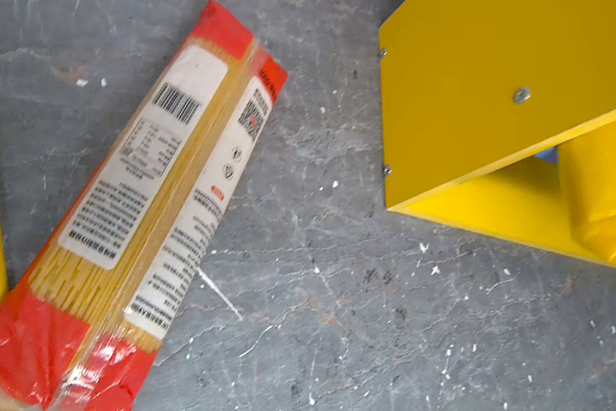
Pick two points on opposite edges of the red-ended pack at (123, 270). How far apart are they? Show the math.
Physical size ≈ 26.9 cm
Opposite edges: (34, 408), (266, 52)
Size in pixels = √((266 − 34)² + (408 − 52)²) = 425 px
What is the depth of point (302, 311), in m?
0.31
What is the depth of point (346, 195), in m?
0.36
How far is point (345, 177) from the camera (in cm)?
36.2
